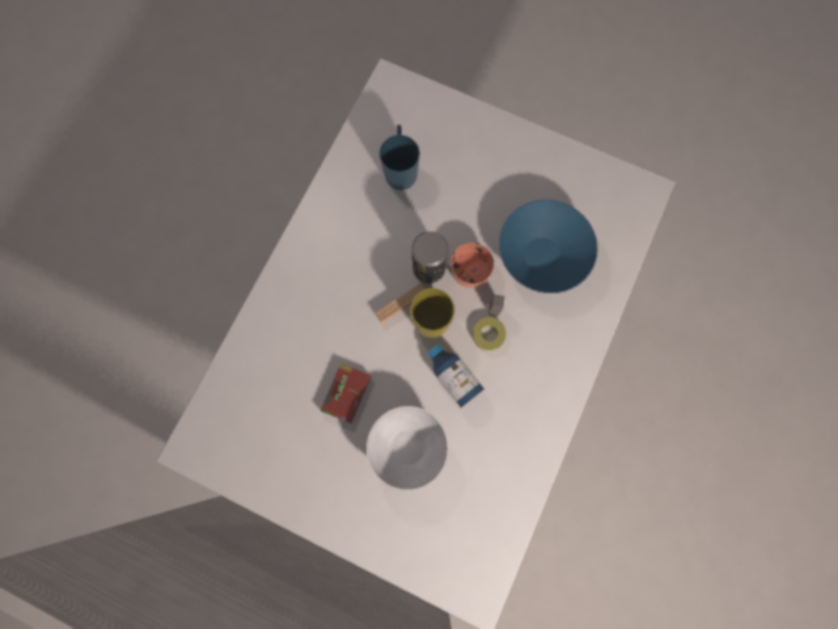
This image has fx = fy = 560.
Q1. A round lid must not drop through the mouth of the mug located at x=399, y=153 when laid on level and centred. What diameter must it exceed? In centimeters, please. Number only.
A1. 7.6

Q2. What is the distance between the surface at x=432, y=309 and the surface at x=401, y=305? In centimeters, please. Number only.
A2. 6.4

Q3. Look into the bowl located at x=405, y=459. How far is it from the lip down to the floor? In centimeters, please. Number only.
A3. 6.7

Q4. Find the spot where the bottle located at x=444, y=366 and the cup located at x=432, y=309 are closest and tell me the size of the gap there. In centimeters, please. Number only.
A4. 1.5

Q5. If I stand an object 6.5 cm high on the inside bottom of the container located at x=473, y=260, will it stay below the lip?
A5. No

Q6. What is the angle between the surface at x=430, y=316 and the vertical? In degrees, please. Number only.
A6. 90

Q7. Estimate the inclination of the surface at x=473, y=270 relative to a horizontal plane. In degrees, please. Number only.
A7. 0

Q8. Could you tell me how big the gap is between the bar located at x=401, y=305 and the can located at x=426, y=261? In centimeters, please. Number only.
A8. 0.8

